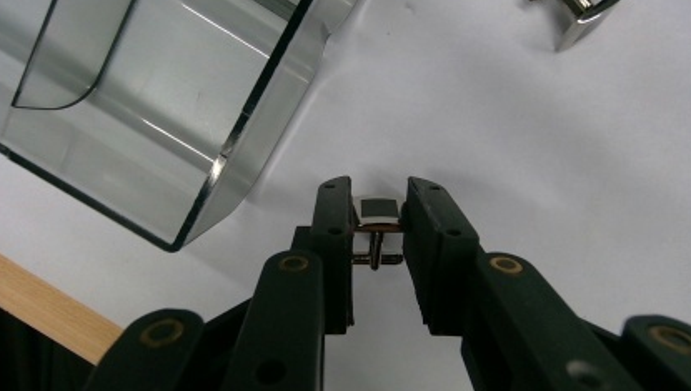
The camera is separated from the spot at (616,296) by twelve centimetres.
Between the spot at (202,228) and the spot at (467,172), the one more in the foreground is the spot at (202,228).
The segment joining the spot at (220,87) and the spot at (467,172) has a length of eight centimetres.
